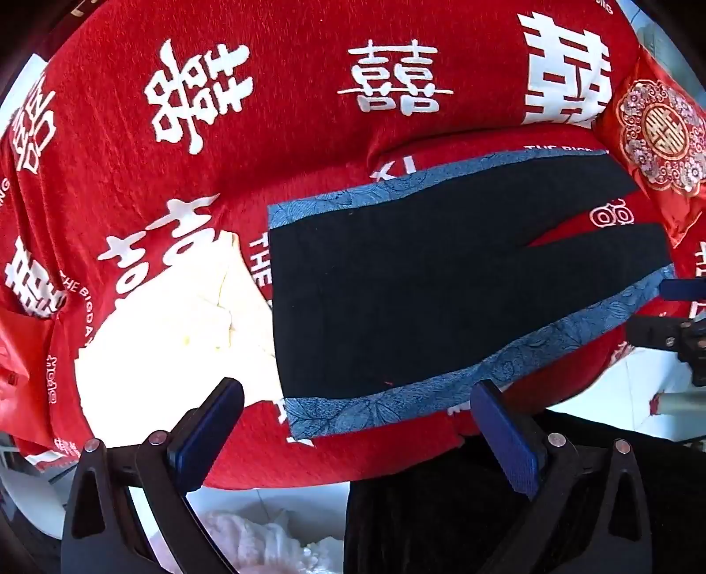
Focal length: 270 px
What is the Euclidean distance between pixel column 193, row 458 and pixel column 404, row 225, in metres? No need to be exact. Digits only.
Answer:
0.37
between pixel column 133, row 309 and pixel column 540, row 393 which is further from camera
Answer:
pixel column 133, row 309
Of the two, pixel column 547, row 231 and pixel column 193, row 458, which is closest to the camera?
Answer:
pixel column 193, row 458
